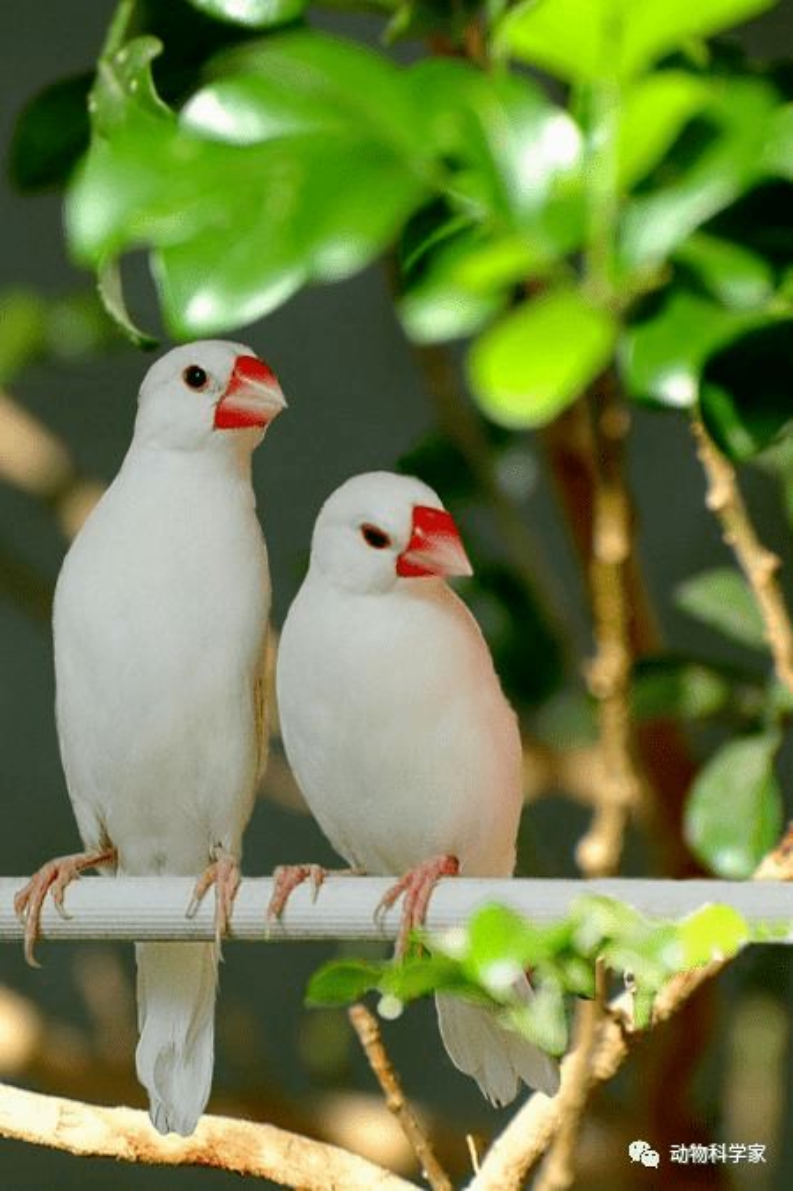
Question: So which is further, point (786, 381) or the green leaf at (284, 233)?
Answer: Point (786, 381)

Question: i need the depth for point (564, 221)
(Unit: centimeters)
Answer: 42.8 cm

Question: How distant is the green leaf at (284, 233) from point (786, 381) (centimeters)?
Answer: 13.9 cm

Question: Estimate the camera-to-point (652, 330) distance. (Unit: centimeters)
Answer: 48.2 cm

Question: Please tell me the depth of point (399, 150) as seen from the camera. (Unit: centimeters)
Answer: 43.1 cm

